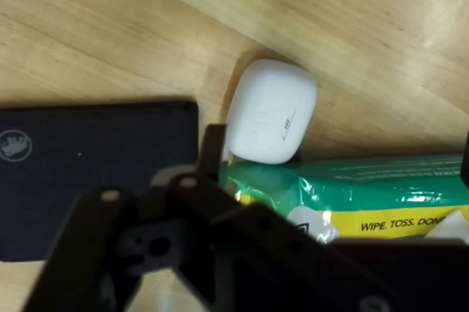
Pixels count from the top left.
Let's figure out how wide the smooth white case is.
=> ~4.7cm.
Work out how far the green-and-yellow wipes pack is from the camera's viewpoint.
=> ~26.3cm.
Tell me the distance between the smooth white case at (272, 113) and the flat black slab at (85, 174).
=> ~11.2cm.
